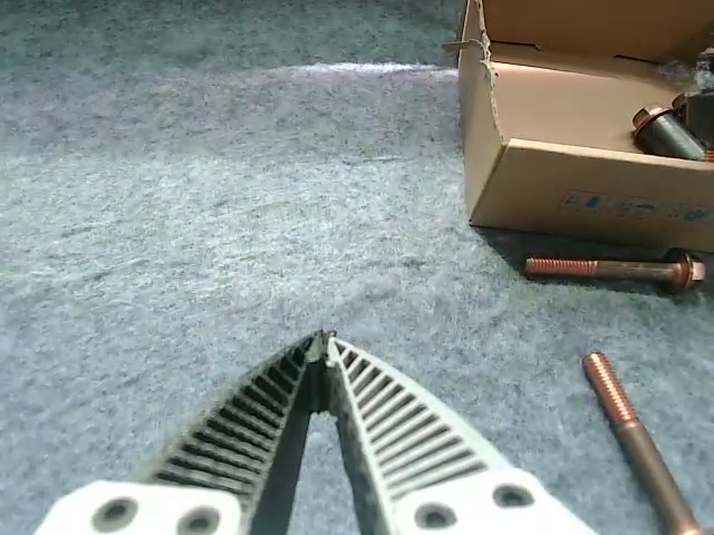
what depth is the spot at pixel 683,303 at
Tell me briefly. -> About 22.1 centimeters.
what depth is the spot at pixel 493,41 at
Tell me briefly. -> About 31.4 centimeters.
what depth is the spot at pixel 701,408 at
Tell me briefly. -> About 19.5 centimeters.
